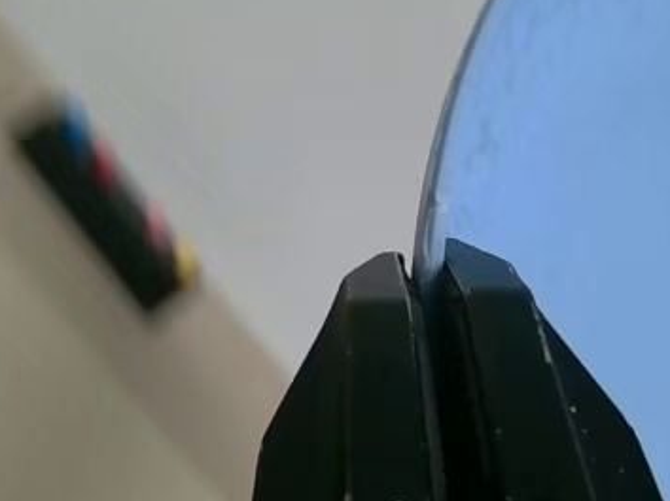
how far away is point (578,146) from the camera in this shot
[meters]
about 0.124 m

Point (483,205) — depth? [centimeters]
about 11.7 cm

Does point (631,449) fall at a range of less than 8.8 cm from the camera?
yep

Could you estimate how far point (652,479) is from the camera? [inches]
about 2.5 in

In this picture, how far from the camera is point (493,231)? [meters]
about 0.117 m

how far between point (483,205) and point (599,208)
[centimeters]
about 2.2 cm

